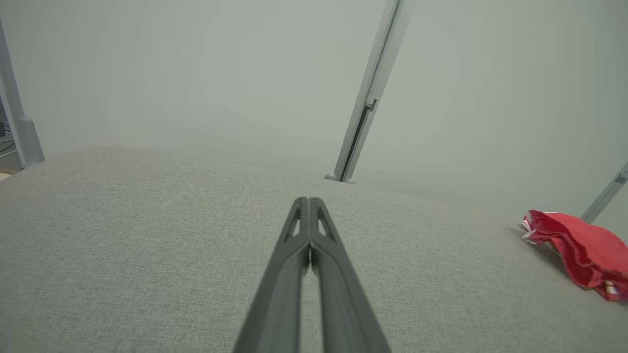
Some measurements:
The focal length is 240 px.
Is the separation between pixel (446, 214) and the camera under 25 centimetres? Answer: no
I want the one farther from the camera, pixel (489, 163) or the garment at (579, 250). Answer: pixel (489, 163)
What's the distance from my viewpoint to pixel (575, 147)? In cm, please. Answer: around 78.0 centimetres
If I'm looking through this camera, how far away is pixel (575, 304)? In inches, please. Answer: around 12.0 inches
